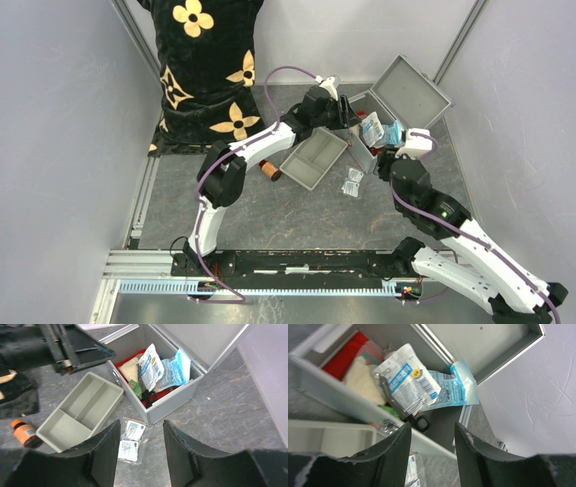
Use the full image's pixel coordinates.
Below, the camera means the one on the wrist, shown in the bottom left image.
<question>How far ahead of the fingertips, in the direction they point, is the kit at (176, 400)? Roughly is fine. Reply in plain English.</question>
<answer>The fingertips would draw level with the kit at (176, 400) after a forward move of 16 cm.</answer>
<question>How far ahead of the fingertips, in the direction they point, is the shallow grey divided tray at (81, 412)? Roughly is fine. Reply in plain English.</question>
<answer>The fingertips would draw level with the shallow grey divided tray at (81, 412) after a forward move of 17 cm.</answer>
<question>How far ahead of the fingertips, in the direction they point, is the orange pill bottle at (25, 432)? Roughly is fine. Reply in plain English.</question>
<answer>The fingertips would draw level with the orange pill bottle at (25, 432) after a forward move of 11 cm.</answer>
